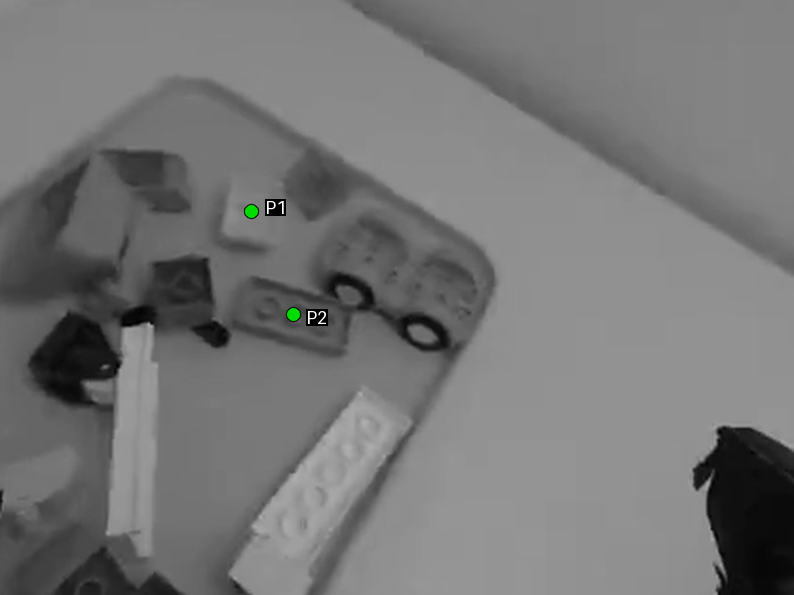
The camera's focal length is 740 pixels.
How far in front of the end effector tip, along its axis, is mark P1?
32.8 cm
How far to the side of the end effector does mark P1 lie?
left 5.9 cm
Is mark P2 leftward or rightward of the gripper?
left
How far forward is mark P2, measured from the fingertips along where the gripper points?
28.1 cm
